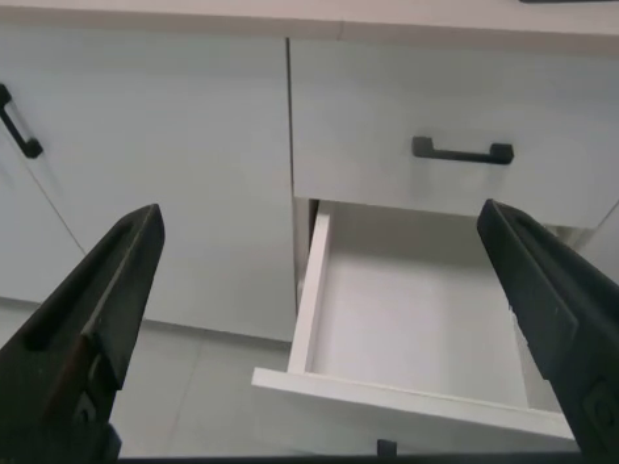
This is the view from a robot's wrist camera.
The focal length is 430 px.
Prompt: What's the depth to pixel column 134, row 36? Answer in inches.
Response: 16.5 in.

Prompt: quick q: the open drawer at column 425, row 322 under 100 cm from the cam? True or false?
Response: True.

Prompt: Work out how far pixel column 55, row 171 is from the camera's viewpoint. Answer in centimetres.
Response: 58.9 cm.

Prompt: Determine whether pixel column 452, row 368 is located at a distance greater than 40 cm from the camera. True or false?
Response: True.

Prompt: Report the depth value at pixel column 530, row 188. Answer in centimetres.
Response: 51.6 cm.

